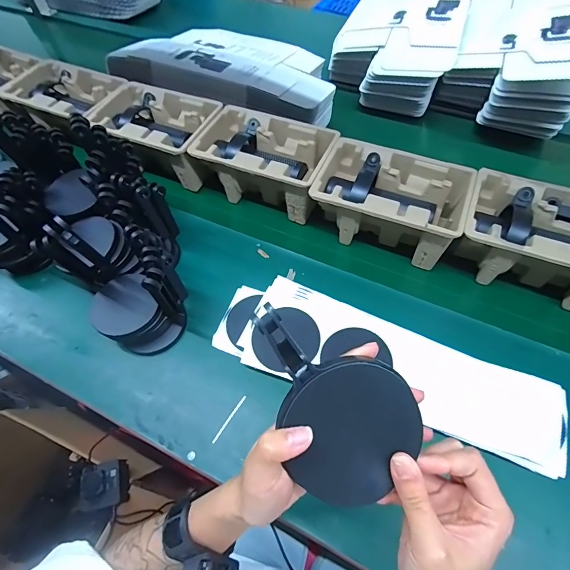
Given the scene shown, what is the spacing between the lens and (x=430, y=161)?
22.24 inches

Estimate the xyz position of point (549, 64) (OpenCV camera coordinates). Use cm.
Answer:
(49.5, -41.3, 66.5)

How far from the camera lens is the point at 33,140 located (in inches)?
22.50

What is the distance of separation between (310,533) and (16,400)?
82.7cm

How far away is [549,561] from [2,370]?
1.054 meters

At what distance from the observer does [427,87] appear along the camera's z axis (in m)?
0.749

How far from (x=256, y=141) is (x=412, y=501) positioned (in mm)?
591

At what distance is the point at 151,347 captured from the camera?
517 mm

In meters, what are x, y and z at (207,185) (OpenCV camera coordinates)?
(-0.156, -0.198, 0.713)

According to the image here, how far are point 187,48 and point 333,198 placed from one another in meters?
0.548

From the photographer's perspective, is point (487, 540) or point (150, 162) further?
point (150, 162)

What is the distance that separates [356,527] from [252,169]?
54.3cm

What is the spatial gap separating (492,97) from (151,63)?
711mm

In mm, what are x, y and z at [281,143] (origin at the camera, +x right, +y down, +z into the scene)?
(-7, -262, 658)

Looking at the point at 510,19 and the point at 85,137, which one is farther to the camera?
the point at 510,19

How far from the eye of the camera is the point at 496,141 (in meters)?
0.781

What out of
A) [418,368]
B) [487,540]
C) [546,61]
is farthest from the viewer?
[546,61]

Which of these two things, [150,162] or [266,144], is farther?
[150,162]

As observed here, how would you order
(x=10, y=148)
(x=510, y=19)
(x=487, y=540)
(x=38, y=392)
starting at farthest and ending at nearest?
(x=38, y=392), (x=510, y=19), (x=10, y=148), (x=487, y=540)

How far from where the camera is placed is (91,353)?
0.532m

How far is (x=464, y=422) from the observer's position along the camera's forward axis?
1.463ft

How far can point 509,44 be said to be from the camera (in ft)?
2.492

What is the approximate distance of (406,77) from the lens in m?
0.744
